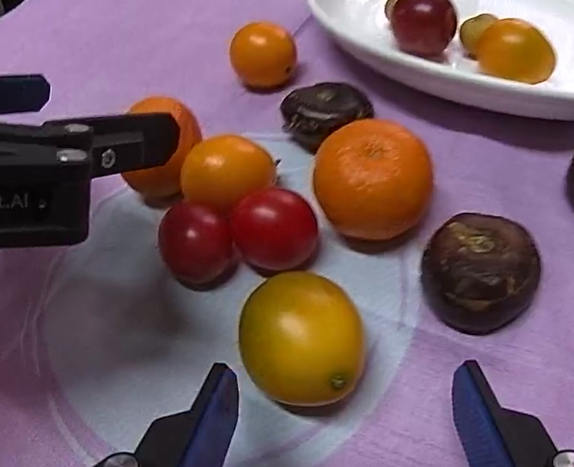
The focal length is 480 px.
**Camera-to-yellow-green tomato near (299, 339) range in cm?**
12.3 centimeters

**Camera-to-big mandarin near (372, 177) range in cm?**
15.9 centimeters

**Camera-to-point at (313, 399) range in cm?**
12.4 centimeters

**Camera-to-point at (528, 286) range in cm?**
13.8 centimeters

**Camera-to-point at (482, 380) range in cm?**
10.2 centimeters

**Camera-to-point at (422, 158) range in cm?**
16.2 centimeters

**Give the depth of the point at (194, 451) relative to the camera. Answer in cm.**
8.5 centimeters

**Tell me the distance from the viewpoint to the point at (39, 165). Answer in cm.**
9.2 centimeters

